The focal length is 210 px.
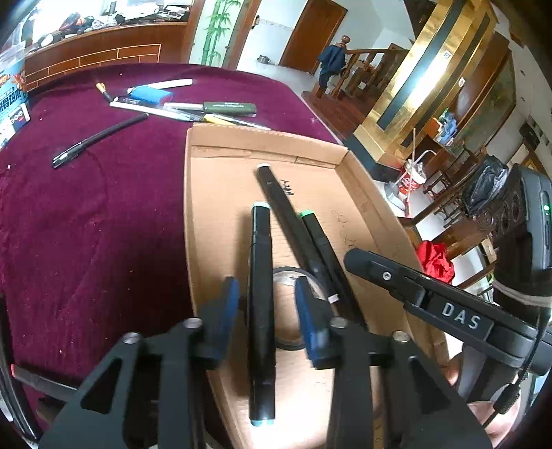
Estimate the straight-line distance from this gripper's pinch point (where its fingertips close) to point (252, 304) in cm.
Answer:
2.0

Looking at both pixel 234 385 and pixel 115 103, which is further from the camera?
pixel 115 103

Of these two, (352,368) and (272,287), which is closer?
(352,368)

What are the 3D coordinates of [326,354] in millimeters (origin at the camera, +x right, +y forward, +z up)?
(23, 66, -47)

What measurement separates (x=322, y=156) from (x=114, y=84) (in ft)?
1.31

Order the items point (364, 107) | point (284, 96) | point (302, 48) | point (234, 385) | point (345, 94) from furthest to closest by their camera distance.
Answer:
point (302, 48)
point (345, 94)
point (364, 107)
point (284, 96)
point (234, 385)

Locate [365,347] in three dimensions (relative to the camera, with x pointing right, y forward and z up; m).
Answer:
(0.036, 0.060, -0.043)

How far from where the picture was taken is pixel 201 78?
0.34 meters

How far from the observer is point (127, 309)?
0.11 m

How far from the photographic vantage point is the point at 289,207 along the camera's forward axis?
0.19 m

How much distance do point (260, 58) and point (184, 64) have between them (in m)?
4.38

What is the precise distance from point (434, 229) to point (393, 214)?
100.34 inches

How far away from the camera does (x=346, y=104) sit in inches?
103.43

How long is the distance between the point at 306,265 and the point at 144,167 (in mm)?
179

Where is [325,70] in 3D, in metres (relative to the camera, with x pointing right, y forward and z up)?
(0.842, 2.291, 2.166)

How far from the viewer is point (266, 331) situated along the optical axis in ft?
0.34

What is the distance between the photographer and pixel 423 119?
1.33 meters

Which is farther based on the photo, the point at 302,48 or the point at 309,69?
the point at 309,69

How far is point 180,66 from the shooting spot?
13.20 inches

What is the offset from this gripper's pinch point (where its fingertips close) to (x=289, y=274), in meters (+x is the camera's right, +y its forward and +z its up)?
(0.018, 0.020, 0.001)

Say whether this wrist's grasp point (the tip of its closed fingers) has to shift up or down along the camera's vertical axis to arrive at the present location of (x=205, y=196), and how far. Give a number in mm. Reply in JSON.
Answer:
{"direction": "up", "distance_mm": 62}

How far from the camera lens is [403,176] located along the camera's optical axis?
1.83 meters

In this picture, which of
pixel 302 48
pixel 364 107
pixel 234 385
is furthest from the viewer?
pixel 302 48

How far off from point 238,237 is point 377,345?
132mm

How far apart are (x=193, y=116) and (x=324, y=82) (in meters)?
3.14

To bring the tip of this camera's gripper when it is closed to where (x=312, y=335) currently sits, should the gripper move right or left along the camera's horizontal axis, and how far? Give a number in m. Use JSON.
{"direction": "right", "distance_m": 0.019}

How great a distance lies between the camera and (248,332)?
0.11 m
